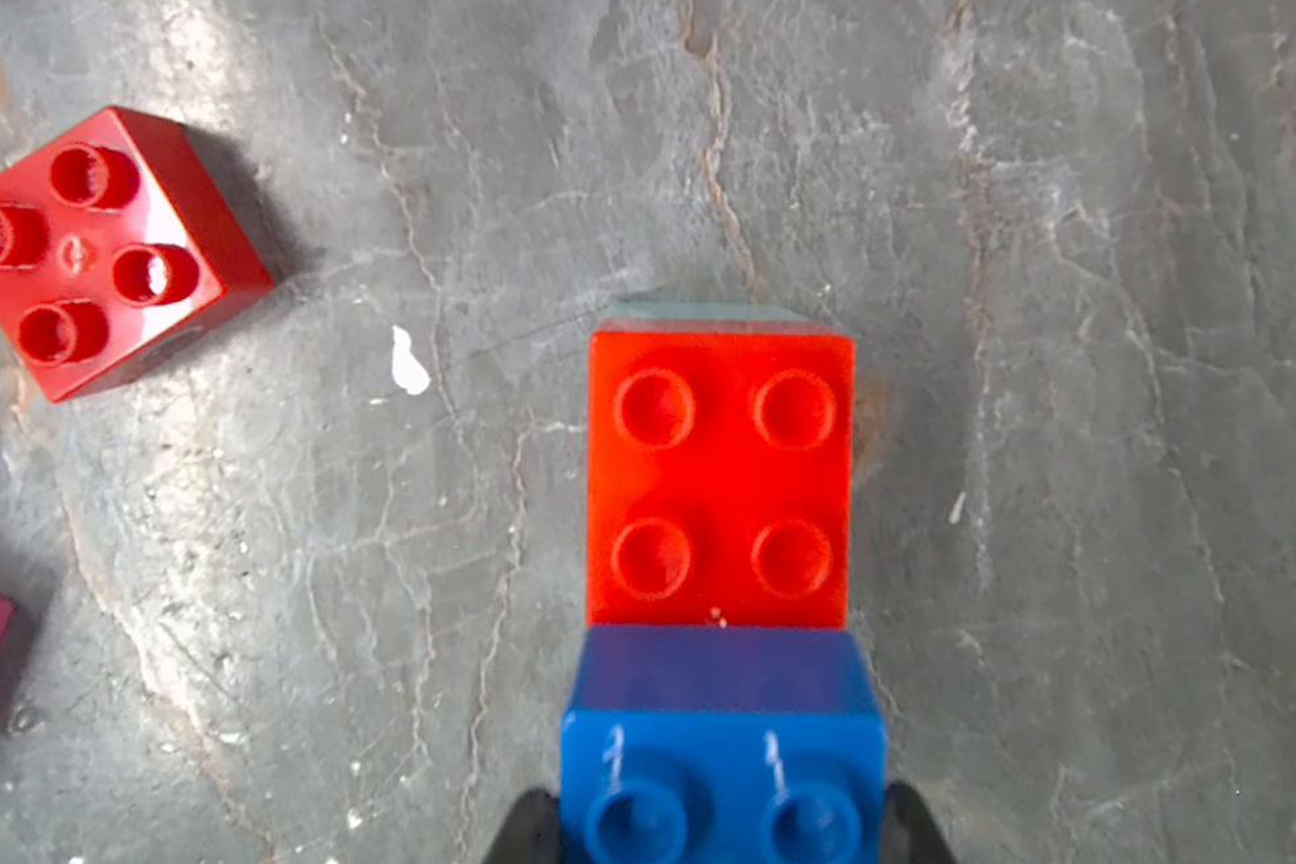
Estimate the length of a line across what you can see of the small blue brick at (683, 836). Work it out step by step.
Physical size ≈ 3.0 cm
Edges: (567, 834), (877, 841)
Size in pixels = sqrt((877 - 567)^2 + (841 - 834)^2) = 310 px
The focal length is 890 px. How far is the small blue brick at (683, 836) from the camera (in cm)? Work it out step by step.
Distance = focal length * physical size / size in pixels = 890 * 3.0 / 310 = 8.6 cm
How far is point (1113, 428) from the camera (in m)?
0.169
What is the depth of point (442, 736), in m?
0.164
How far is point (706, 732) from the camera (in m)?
0.088
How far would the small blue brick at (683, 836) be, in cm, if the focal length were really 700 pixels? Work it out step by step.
Distance = focal length * physical size / size in pixels = 700 * 3.0 / 310 = 6.8 cm
